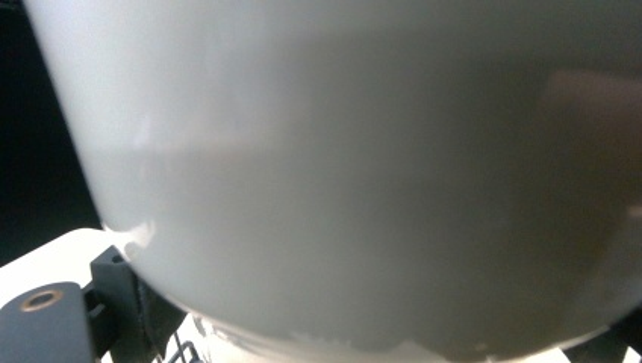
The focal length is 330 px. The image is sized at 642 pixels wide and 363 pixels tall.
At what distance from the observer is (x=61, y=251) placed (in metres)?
0.510

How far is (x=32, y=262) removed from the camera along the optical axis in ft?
1.599
